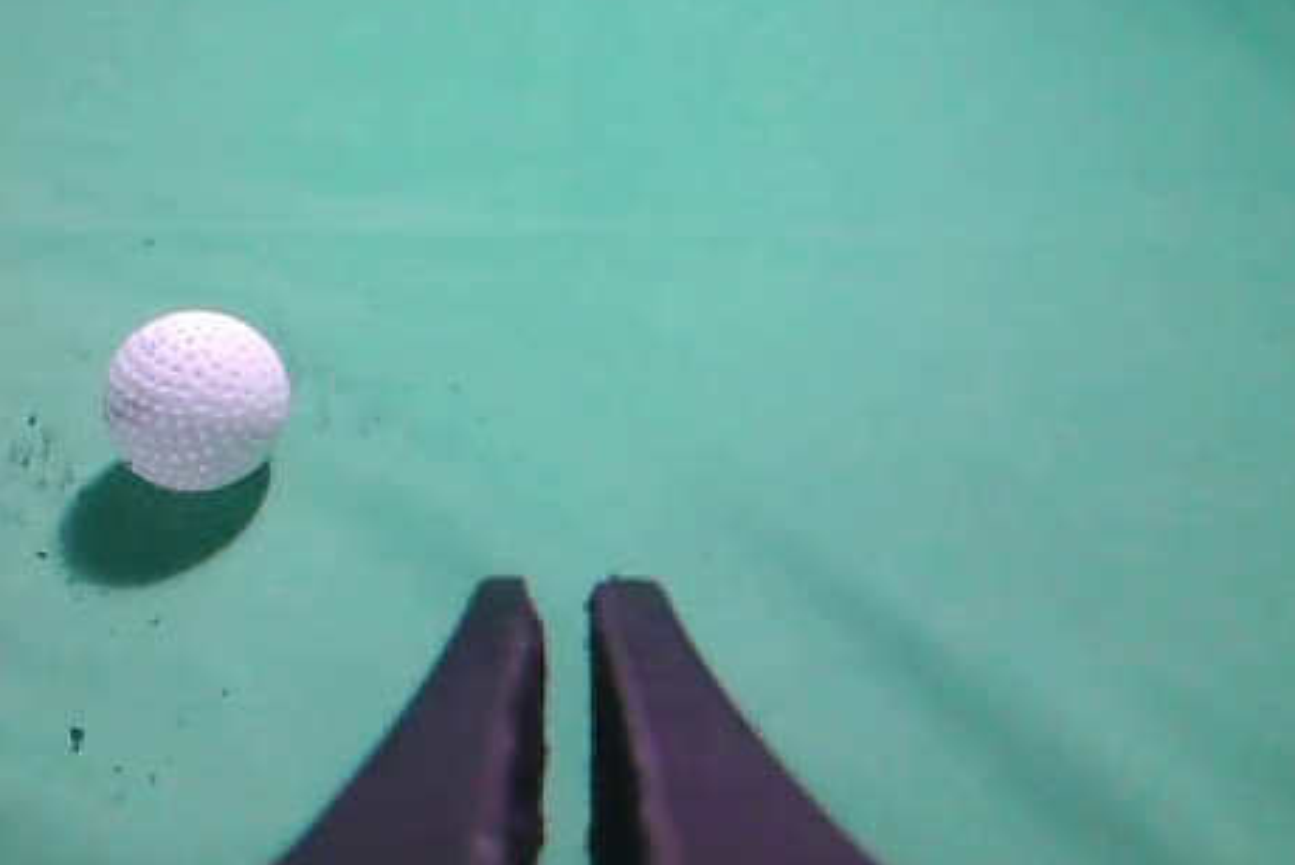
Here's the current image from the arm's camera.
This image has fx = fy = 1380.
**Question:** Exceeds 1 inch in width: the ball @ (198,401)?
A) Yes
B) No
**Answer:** A

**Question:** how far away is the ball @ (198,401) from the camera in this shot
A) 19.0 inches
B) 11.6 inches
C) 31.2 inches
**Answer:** B

